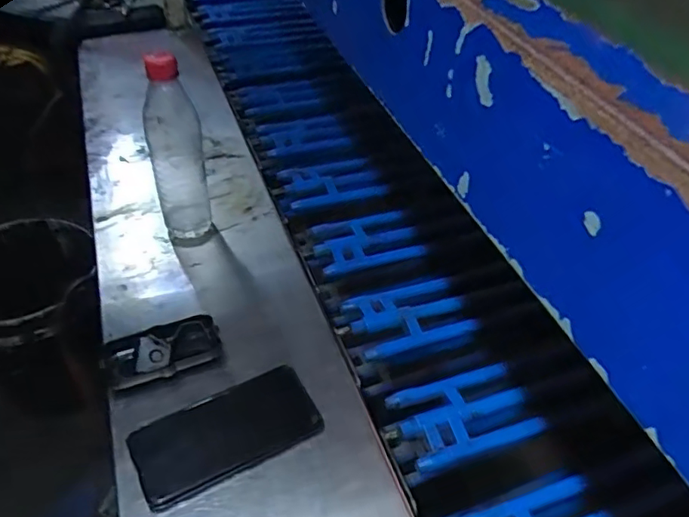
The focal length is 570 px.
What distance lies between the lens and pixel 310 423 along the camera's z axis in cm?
53.1

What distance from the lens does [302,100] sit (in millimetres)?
1063

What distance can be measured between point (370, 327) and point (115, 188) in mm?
399

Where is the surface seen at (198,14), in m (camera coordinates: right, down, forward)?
(-0.327, -0.546, 1.284)

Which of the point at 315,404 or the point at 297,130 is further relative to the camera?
the point at 297,130

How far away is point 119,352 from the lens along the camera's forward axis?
0.571m

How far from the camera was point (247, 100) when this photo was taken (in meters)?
1.069

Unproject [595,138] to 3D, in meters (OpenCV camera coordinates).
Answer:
(0.073, -0.035, 0.164)

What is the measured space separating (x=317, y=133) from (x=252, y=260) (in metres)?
0.347

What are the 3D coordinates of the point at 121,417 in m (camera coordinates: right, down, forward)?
(-0.208, 0.149, 0.537)

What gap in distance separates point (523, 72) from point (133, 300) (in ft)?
1.797

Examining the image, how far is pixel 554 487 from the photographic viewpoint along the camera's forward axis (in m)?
0.540

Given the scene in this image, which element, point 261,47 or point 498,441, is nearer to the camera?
point 498,441

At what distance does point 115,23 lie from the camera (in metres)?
1.193

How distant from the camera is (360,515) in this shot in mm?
478

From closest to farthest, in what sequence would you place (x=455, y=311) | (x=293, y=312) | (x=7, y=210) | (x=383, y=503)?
1. (x=383, y=503)
2. (x=293, y=312)
3. (x=455, y=311)
4. (x=7, y=210)

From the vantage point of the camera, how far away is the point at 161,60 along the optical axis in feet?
1.858

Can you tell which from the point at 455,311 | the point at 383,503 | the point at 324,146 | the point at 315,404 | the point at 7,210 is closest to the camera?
the point at 383,503

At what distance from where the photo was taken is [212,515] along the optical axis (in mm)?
474

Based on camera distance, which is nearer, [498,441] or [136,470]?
[136,470]

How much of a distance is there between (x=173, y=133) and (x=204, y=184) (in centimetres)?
8.2

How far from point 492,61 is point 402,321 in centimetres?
49.5

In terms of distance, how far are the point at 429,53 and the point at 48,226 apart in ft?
3.999
